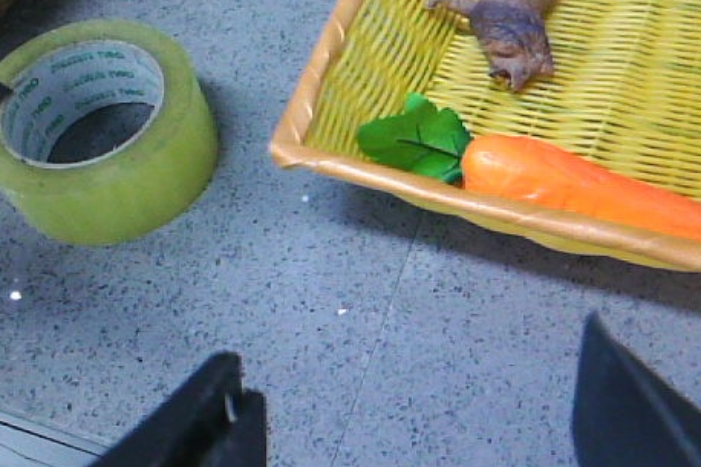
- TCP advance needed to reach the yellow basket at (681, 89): 0.30 metres.
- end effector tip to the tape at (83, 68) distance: 0.35 metres.
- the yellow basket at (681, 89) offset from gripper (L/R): Right: 0.15 metres.
